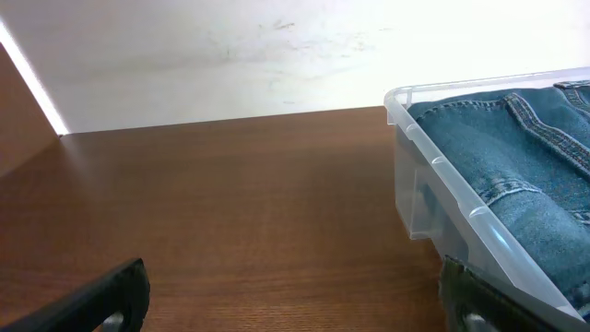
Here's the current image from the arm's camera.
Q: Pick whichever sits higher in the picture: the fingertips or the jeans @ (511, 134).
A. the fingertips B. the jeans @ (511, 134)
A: B
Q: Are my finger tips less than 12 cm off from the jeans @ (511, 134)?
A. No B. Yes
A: A
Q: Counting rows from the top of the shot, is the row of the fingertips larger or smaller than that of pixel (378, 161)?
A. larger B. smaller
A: A
